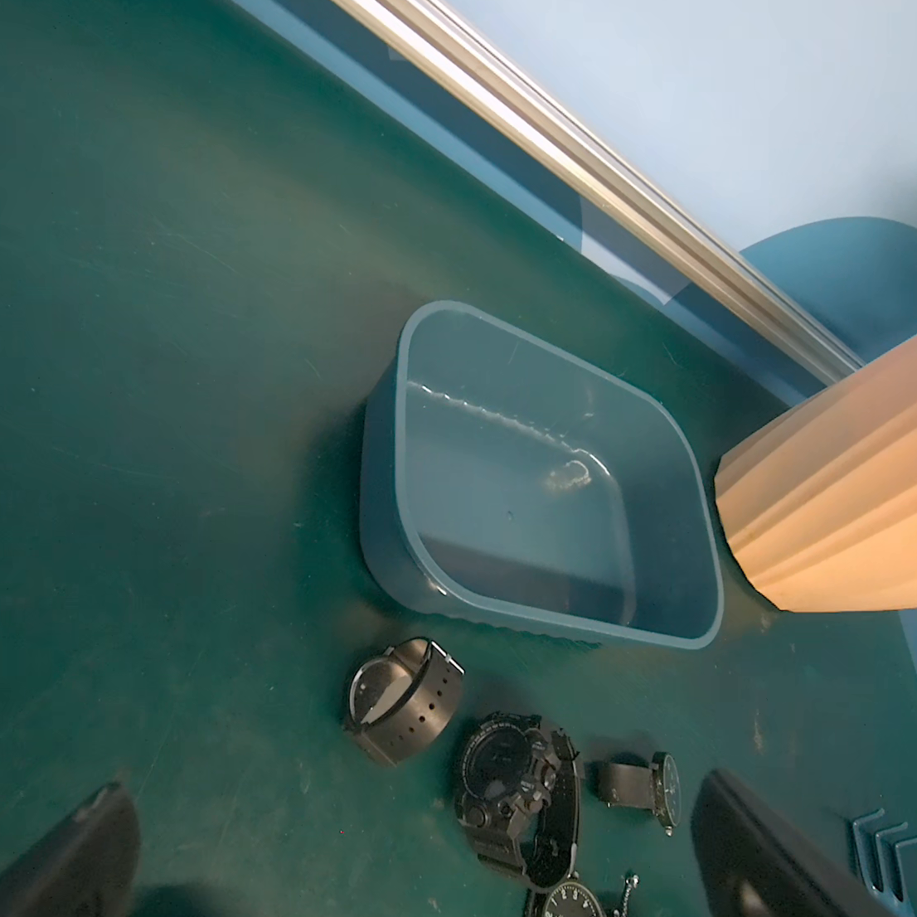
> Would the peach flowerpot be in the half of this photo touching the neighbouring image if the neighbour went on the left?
no
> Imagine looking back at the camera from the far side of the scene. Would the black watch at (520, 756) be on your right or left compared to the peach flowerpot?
right
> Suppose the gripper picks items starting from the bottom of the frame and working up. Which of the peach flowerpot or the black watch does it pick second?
the peach flowerpot
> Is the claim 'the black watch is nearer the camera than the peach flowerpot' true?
yes
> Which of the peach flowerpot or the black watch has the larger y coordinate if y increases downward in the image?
the black watch
